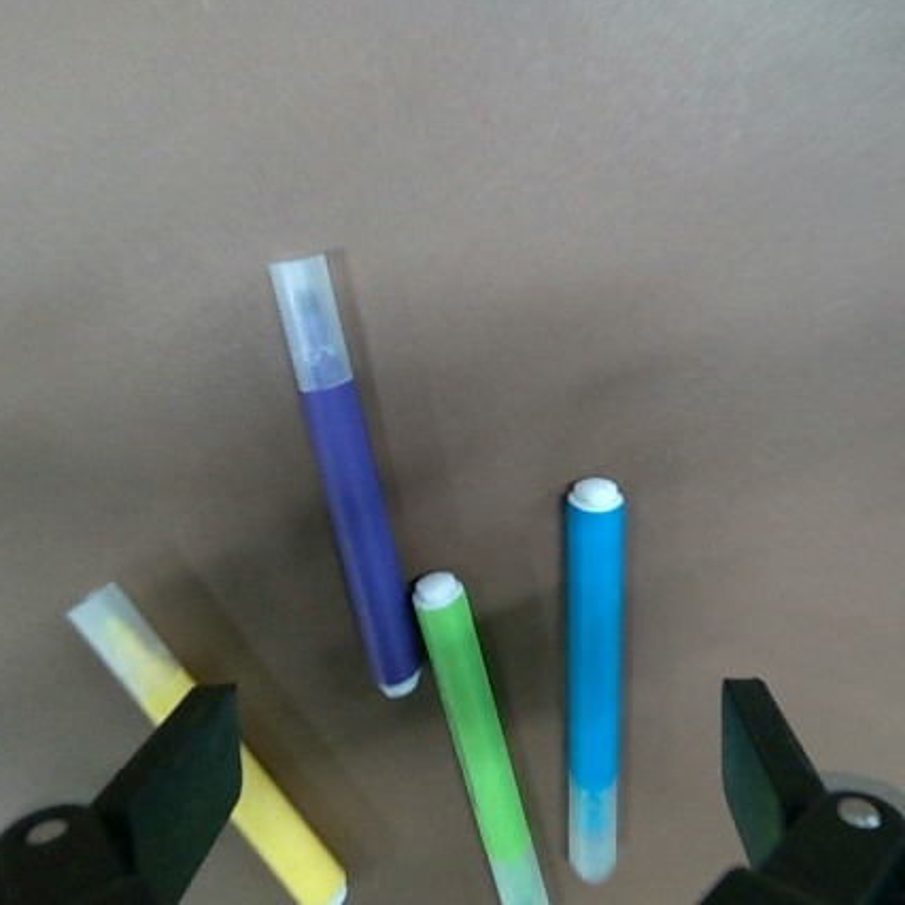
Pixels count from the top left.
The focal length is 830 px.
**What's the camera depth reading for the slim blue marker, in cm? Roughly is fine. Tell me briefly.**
The distance between the lens and the slim blue marker is 24cm.

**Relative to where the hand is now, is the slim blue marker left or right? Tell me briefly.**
To bring the tool in line with the slim blue marker, nudge it right.

